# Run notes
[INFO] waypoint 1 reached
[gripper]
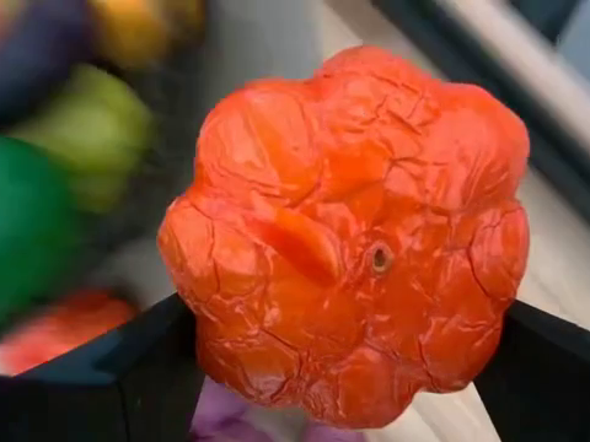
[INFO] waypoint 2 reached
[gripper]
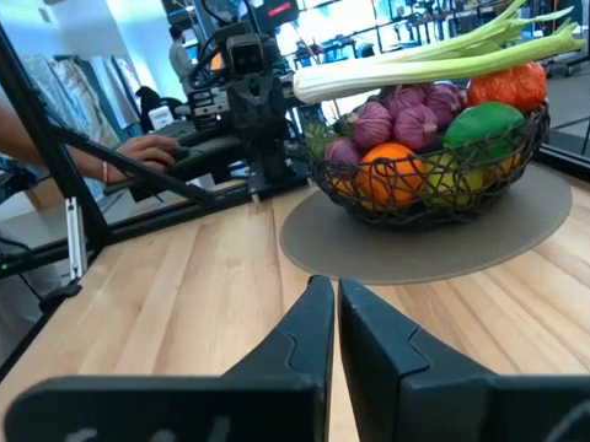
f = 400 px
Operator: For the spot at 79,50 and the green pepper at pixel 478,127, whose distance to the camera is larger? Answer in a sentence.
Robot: The spot at 79,50 sits farther back.
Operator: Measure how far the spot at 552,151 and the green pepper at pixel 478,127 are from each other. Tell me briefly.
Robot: Best guess: 22.4 cm.
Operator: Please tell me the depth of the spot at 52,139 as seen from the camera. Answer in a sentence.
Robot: Its depth is about 67.8 cm.
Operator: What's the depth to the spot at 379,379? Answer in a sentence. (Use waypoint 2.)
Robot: It's about 6.7 cm away.
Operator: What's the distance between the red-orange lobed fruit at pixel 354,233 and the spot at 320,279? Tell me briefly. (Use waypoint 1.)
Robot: About 1.0 cm.
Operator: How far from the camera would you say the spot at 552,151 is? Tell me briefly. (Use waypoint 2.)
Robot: Looks like 54.3 cm.
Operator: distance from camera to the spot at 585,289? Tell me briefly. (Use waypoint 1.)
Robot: Roughly 19.5 cm from the viewpoint.
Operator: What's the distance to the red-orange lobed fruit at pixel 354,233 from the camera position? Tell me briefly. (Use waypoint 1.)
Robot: About 7.1 cm from the camera.
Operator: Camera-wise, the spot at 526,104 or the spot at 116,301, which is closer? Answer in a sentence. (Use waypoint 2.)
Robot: The spot at 526,104 sits closer.
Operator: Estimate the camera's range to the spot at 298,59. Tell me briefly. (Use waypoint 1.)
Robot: Close to 23.1 cm.
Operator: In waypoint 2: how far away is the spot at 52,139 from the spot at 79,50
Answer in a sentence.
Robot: That's roughly 534.5 cm.
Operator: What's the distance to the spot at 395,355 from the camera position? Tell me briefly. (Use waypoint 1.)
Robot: Roughly 7.5 cm from the viewpoint.
